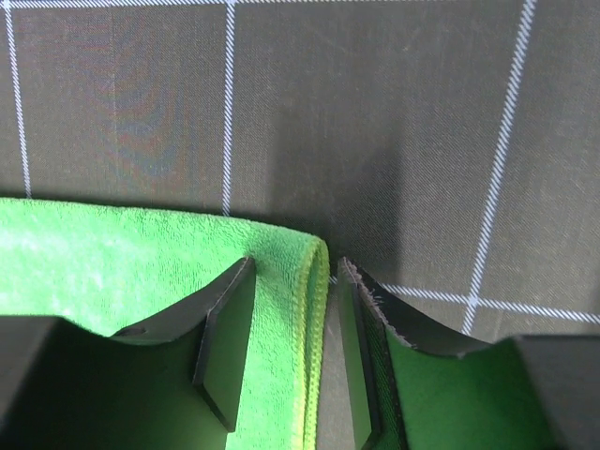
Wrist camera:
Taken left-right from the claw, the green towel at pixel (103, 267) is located 0.09 m to the left.
